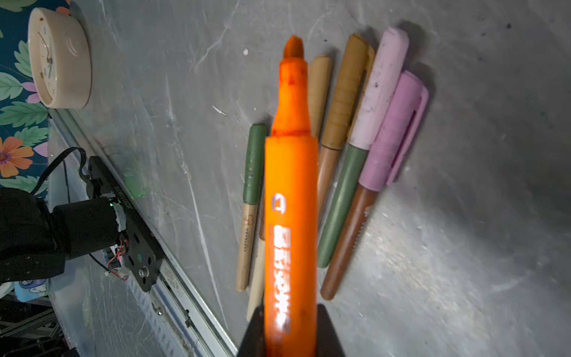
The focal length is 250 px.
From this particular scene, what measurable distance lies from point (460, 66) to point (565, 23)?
0.116ft

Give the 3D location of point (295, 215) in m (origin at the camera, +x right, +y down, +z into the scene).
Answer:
(0.003, 0.009, 0.066)

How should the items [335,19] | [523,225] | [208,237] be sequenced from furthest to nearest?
[208,237], [335,19], [523,225]

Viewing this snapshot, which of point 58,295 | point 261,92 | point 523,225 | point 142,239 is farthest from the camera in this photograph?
point 58,295

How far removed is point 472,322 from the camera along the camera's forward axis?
0.13m

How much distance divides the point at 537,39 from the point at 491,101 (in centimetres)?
2.6

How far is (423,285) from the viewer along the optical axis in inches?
5.56

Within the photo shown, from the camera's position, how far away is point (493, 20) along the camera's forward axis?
0.354ft

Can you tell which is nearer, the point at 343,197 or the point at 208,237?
the point at 343,197

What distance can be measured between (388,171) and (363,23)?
0.255 ft

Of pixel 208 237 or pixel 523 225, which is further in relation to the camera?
pixel 208 237

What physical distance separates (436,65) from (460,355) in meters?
0.14

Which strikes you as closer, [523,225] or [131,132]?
[523,225]

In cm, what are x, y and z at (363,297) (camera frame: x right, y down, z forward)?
(5.0, 7.1, 16.4)

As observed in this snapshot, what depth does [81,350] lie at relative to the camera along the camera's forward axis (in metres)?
0.57

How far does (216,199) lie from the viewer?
0.24 m

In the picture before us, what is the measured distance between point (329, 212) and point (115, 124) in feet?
1.06

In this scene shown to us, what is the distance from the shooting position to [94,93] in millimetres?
365

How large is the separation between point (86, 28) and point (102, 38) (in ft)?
0.17

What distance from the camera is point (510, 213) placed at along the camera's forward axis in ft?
0.38

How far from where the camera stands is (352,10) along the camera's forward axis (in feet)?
0.46

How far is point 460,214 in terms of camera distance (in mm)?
126

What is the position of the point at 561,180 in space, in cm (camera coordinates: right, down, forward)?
(11.4, 0.1, 10.3)
